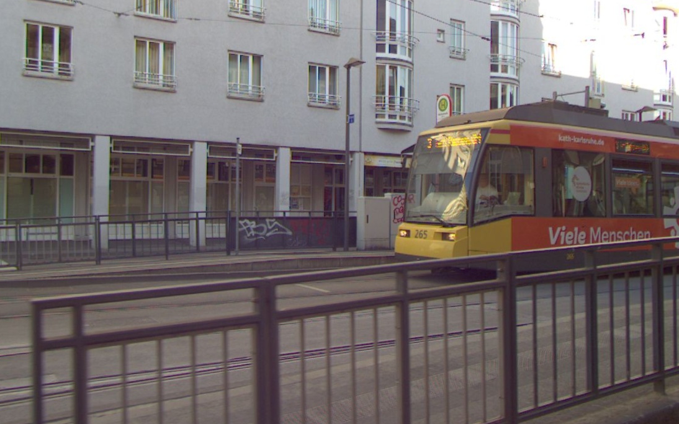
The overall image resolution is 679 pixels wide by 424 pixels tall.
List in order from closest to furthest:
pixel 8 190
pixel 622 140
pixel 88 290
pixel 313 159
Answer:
pixel 88 290
pixel 622 140
pixel 8 190
pixel 313 159

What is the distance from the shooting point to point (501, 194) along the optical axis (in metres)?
12.5

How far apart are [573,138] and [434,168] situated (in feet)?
9.00

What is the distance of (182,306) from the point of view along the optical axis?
9.33 m

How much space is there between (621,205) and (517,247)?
3.15m

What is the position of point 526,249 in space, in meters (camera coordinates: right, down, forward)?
(3.44, 0.66, 11.72)

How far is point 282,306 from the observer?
9.45 metres

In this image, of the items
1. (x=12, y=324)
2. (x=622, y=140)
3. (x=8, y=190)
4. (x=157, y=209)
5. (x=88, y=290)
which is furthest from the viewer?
(x=157, y=209)

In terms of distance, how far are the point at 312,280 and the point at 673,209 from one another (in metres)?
8.36

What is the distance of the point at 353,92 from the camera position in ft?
79.2

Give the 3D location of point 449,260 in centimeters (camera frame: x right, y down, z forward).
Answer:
(196, 84, 1129)

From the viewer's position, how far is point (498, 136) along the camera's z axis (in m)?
11.5

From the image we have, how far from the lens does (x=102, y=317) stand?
829 centimetres

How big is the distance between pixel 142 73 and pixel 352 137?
8504mm

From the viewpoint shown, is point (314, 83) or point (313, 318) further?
point (314, 83)

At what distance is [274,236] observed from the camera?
14.1 metres

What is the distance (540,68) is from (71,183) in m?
22.5

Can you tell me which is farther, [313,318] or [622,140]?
[622,140]

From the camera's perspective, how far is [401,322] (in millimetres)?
8233

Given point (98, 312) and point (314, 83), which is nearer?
point (98, 312)

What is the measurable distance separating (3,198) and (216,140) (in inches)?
290

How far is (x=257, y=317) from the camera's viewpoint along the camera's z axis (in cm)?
843

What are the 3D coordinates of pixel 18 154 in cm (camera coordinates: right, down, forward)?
(-1086, -187, 1977)
